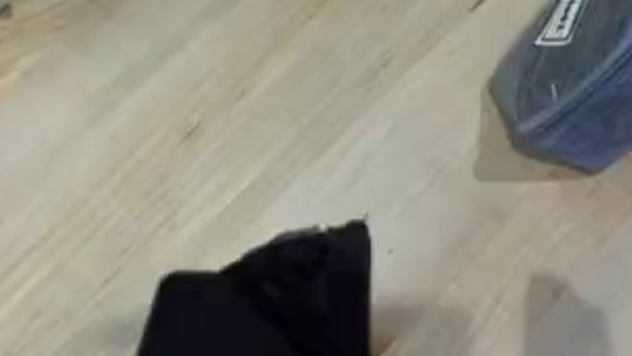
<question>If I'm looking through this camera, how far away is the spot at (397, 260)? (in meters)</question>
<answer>The spot at (397, 260) sits 0.379 metres from the camera.</answer>
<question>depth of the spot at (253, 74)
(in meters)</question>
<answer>The image puts the spot at (253, 74) at a depth of 0.404 metres.</answer>
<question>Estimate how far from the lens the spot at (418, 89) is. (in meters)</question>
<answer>From the viewpoint of this photo, the spot at (418, 89) is 0.404 metres away.</answer>
